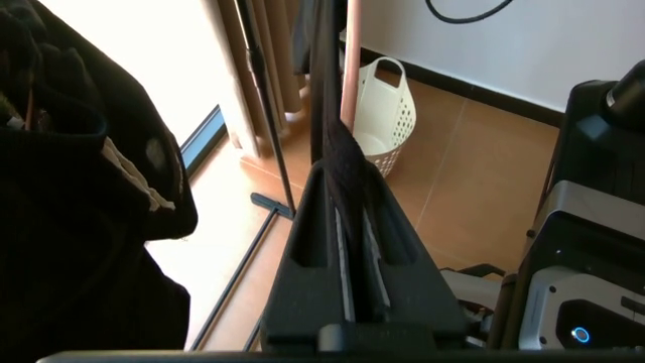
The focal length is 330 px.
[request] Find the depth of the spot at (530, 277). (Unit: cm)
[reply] Roughly 42.1 centimetres.
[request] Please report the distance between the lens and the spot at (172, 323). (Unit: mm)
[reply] Roughly 507 millimetres.
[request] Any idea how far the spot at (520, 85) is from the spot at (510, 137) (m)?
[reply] Roughly 0.245 metres.
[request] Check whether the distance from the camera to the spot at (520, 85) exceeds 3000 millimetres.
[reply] No.
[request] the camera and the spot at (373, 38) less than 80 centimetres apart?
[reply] No.
